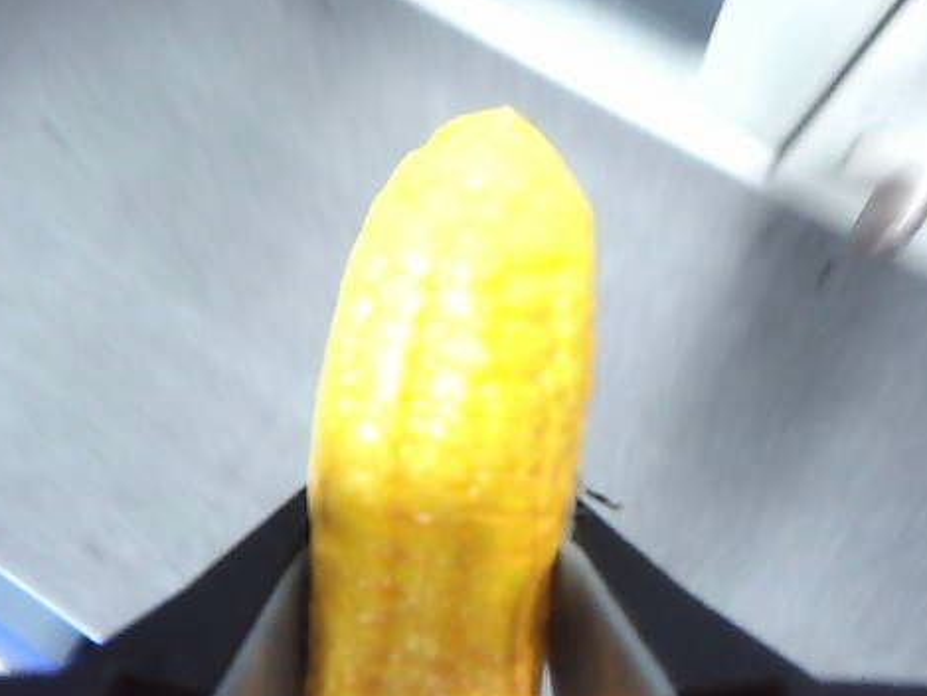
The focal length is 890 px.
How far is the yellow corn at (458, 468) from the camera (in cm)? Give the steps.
True span ≈ 3.1 cm
Edge pixels: (312, 448), (574, 485)
Span in the image = √((574 - 312)² + (485 - 448)²) = 265 px
Distance from the camera = focal length · true span / span in the image = 890 · 3.1 / 265 = 10.4 cm
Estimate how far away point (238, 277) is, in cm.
34.8
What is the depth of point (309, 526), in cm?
11.2
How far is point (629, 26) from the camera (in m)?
0.293
